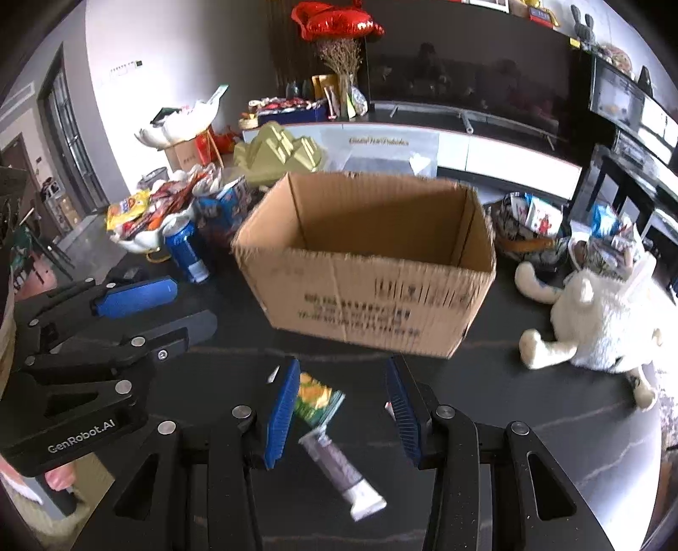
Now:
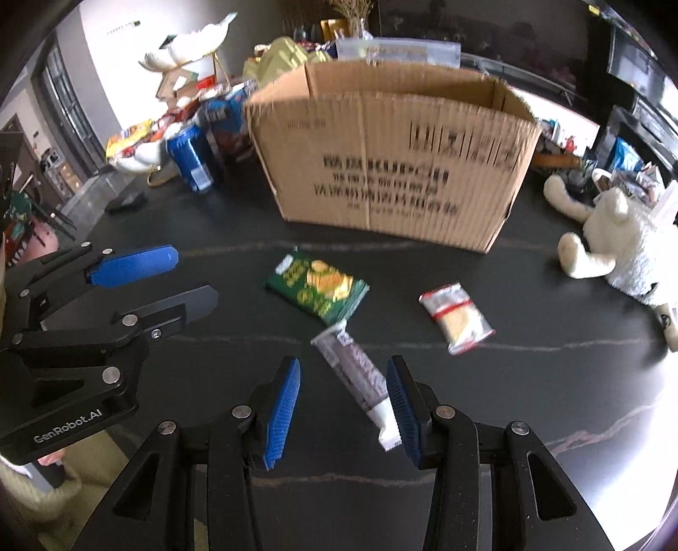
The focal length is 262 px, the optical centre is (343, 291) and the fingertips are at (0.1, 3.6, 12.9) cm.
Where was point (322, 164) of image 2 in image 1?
[303, 299]
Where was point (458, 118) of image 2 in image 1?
[416, 276]
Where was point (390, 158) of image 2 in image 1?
[360, 300]
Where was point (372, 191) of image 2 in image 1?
[346, 319]
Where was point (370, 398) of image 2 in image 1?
[344, 484]
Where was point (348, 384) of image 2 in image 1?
[327, 474]
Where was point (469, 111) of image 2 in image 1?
[426, 271]
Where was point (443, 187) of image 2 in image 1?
[406, 321]
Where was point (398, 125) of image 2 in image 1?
[364, 280]
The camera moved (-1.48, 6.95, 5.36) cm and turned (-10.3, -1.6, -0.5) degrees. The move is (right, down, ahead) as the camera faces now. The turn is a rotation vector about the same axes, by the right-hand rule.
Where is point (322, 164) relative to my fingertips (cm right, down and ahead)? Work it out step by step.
Same point in image 1: (303, 299)
Lens distortion: too large to triangulate
Depth ≈ 20.6 cm
Right of the camera ≈ -1.8 cm
Down from the camera ≈ -10.9 cm
Offset = (right, down, depth) - fingertips = (-1.8, -10.9, 20.6) - (0.1, 3.6, 12.9) = (-1.9, -14.5, 7.7) cm
Between the fingers? no
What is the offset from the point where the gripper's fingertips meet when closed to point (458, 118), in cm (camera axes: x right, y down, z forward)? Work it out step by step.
Same point in image 1: (416, 276)
Lens distortion: too large to triangulate
Depth ≈ 13.3 cm
Right of the camera ≈ 7.6 cm
Down from the camera ≈ -11.5 cm
Offset = (right, down, depth) - fingertips = (7.6, -11.5, 13.3) - (0.1, 3.6, 12.9) = (7.5, -15.1, 0.4) cm
Between the fingers? no
